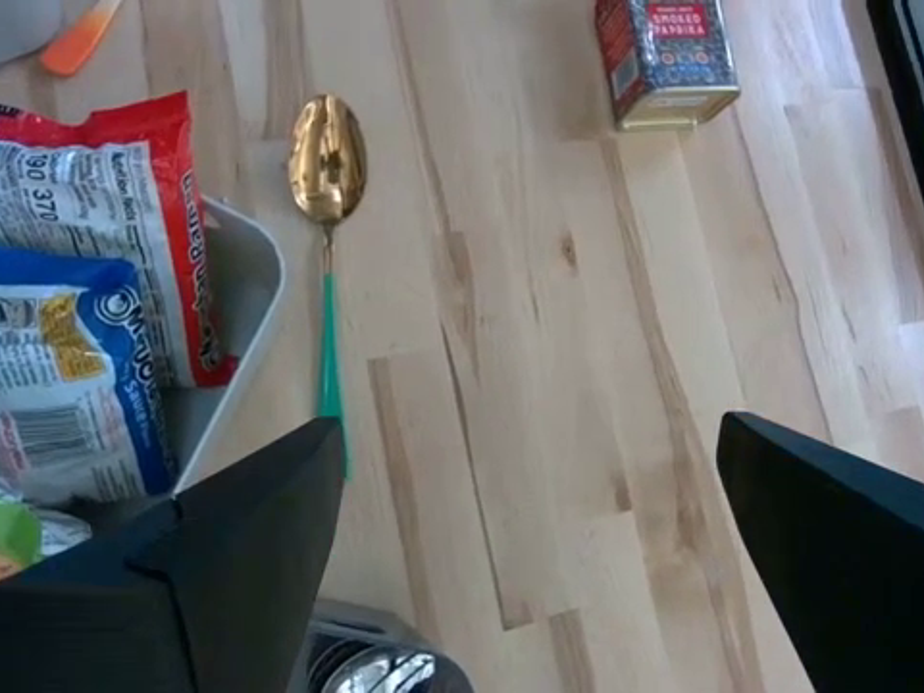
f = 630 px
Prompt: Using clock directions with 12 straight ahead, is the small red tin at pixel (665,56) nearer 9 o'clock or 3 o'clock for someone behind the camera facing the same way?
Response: 3 o'clock

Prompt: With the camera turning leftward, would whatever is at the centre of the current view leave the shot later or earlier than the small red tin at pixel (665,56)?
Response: Later

